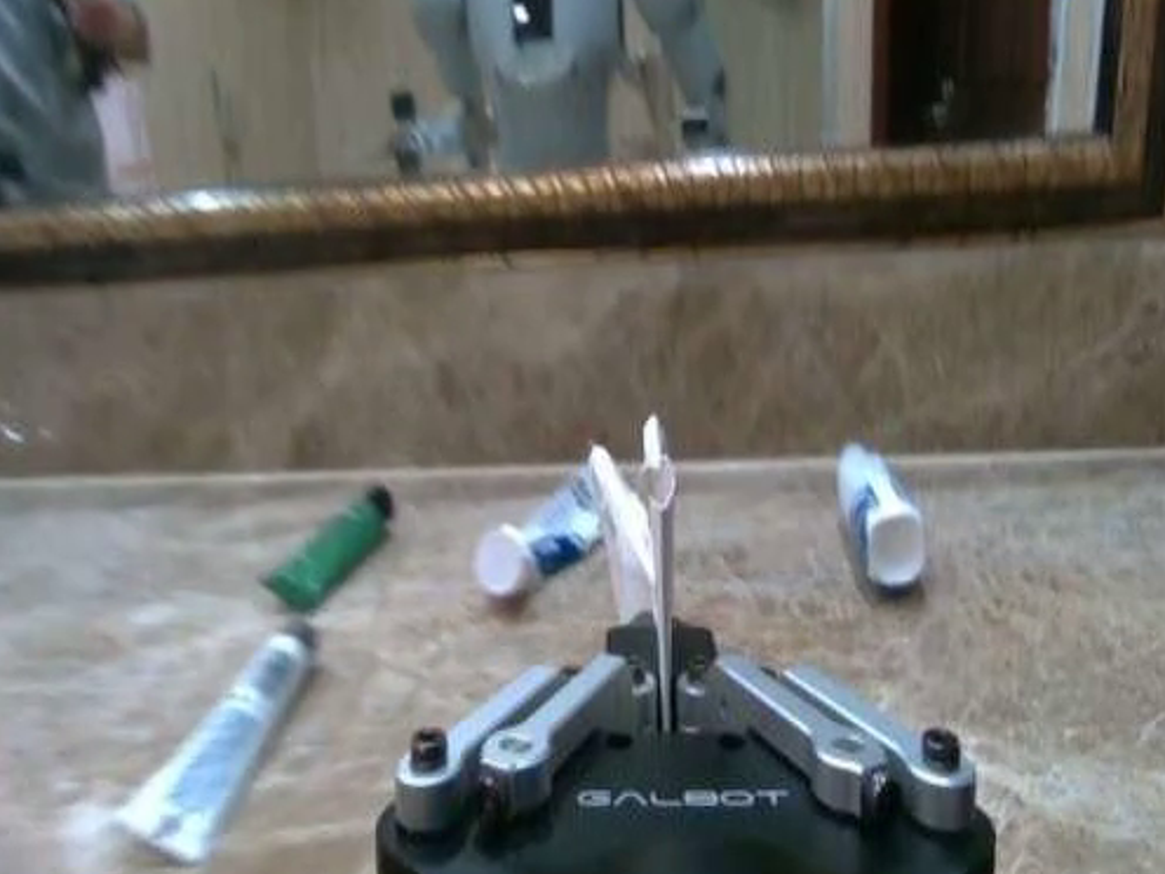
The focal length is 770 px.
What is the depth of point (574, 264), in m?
0.595
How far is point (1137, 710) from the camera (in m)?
0.344
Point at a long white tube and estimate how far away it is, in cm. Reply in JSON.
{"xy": [224, 736], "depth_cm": 34.2}
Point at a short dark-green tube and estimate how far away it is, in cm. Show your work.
Pixel: (330, 550)
Opposite edges: (282, 599), (393, 501)
Apparent span = sqrt((393 - 282)^2 + (599 - 501)^2) = 148 px
True span: about 9.6 cm
Depth = focal length * true span / apparent span = 770 * 9.6 / 148 = 49.9 cm
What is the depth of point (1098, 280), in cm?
56.6
